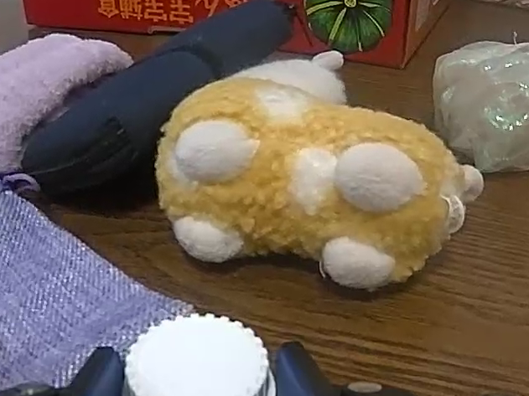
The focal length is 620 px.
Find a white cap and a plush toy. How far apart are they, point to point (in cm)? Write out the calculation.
White cap: at (199, 392), depth: about 13.7 cm
Plush toy: at (264, 165), depth: about 18.8 cm
Offset in the image plane: about 5.9 cm
Depth offset = 18.8 - 13.7 = 5.1 cm
Total distance = sqrt(offset in the image plane^2 + depth offset^2) = sqrt(5.9^2 + 5.1^2) = 7.8 cm
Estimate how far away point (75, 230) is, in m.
0.241
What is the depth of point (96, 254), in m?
0.206
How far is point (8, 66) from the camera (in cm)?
28.6
